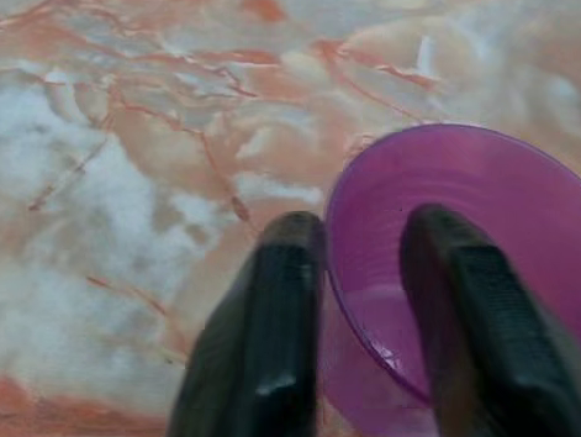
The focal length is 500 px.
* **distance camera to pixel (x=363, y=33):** 26.7 cm
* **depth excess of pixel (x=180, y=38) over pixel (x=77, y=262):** 6.5 cm
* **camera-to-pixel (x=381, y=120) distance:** 23.5 cm
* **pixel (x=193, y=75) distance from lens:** 24.6 cm
